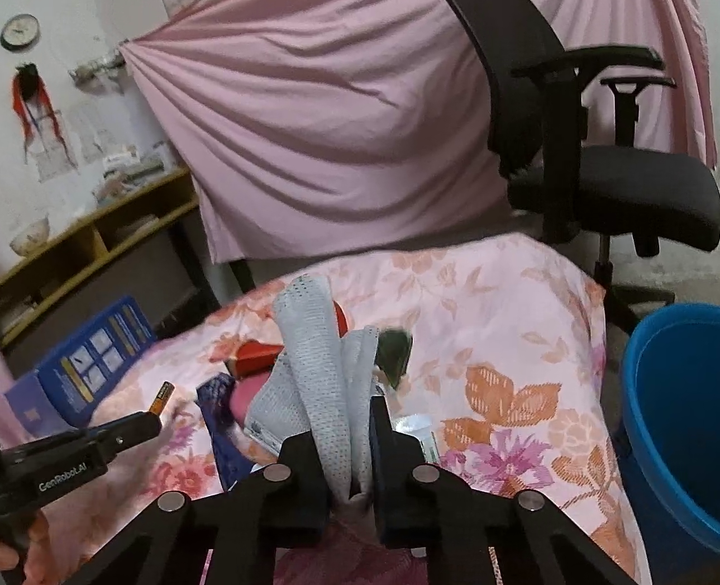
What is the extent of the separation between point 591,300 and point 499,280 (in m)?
0.132

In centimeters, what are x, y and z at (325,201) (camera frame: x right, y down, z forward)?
(-10.8, -28.9, 106.5)

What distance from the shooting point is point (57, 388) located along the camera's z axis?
0.737ft

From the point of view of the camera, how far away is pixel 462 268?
27.8cm

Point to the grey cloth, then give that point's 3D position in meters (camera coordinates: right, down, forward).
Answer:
(326, 370), at (-0.010, 0.023, 0.099)

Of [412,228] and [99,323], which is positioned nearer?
[99,323]

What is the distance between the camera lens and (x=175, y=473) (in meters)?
0.173

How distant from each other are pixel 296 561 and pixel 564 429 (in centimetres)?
14.1

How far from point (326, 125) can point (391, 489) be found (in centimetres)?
103.5

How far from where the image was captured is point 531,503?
0.061 m

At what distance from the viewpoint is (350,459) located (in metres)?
0.083

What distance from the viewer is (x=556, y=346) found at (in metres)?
0.182

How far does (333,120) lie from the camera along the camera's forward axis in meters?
0.931

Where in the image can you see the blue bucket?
(711,431)

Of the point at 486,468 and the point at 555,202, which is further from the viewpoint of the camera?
the point at 555,202

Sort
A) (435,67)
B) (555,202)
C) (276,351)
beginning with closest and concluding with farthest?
1. (276,351)
2. (555,202)
3. (435,67)

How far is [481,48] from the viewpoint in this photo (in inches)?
16.96

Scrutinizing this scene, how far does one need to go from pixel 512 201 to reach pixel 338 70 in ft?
2.105

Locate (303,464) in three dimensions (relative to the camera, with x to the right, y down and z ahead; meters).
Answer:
(-0.015, 0.046, 0.083)
